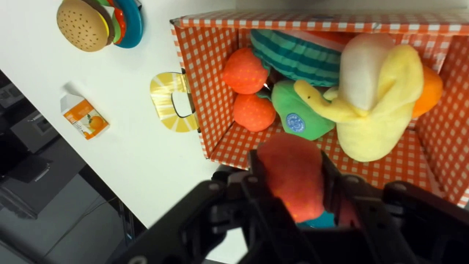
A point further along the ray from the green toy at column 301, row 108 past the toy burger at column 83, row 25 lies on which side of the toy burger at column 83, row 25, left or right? Left.
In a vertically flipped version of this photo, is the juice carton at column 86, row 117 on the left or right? Left.
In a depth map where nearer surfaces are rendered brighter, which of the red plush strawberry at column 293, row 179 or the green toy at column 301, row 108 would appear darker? The green toy.
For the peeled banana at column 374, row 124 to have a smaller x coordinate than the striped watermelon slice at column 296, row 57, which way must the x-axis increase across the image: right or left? Left.
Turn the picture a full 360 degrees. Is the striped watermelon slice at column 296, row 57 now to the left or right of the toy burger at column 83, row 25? Right.
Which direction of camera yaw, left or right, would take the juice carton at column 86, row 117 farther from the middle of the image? Right.
